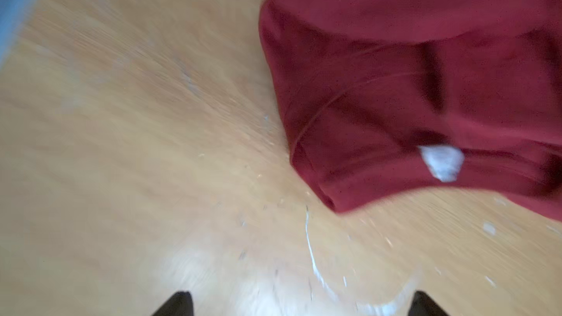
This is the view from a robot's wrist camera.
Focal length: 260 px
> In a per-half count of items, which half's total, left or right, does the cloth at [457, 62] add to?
Right.
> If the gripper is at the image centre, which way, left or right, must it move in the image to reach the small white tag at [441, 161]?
Right.
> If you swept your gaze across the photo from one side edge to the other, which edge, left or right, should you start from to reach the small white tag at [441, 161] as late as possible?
Left.
